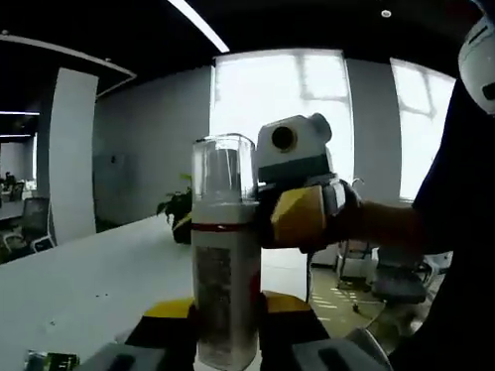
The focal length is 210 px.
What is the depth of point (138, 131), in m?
3.016
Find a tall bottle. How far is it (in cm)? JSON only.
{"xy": [225, 243], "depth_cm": 8.7}
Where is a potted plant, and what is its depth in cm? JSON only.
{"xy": [179, 203], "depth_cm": 107.7}
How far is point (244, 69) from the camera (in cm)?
235.4
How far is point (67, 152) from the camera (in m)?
2.251
